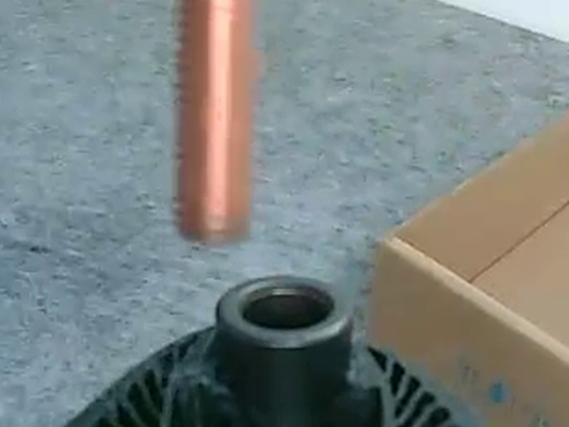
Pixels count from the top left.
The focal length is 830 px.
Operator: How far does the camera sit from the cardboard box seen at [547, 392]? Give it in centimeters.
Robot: The cardboard box seen at [547, 392] lies at roughly 20.6 centimeters from the camera.
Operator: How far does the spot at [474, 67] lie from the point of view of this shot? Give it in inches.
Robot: The depth of the spot at [474, 67] is 17.1 inches.
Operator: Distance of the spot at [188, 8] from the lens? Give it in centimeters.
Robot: The distance from the camera to the spot at [188, 8] is 9.8 centimeters.
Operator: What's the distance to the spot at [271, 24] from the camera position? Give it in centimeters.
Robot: The spot at [271, 24] is at a depth of 46.8 centimeters.
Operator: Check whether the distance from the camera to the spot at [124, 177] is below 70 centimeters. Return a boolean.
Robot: True
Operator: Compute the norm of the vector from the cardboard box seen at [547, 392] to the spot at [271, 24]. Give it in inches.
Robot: Measured point to point, the cardboard box seen at [547, 392] and the spot at [271, 24] are 12.3 inches apart.
